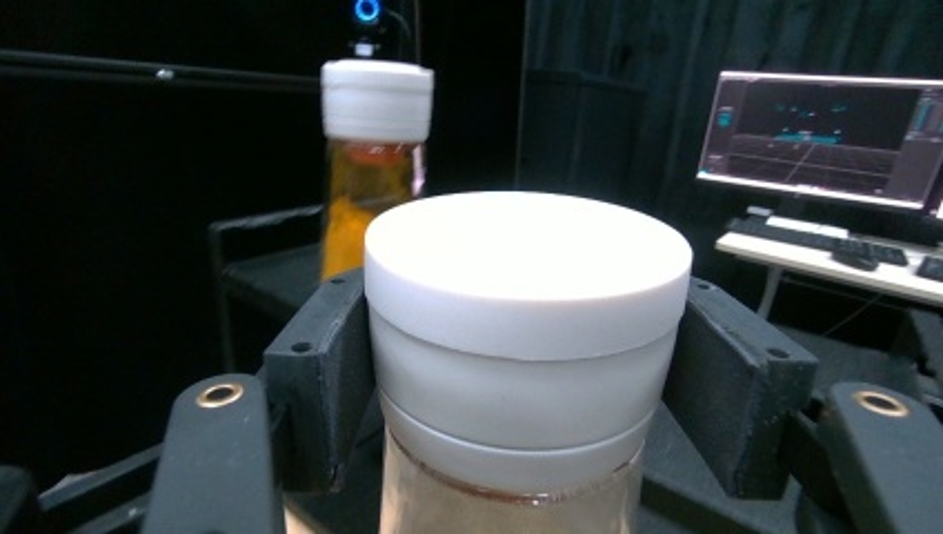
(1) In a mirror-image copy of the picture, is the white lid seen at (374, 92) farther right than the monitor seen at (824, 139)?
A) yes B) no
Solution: A
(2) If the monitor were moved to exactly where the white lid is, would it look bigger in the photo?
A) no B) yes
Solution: B
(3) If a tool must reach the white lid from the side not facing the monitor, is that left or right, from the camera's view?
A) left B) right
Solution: A
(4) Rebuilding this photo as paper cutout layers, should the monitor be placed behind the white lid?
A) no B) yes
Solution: B
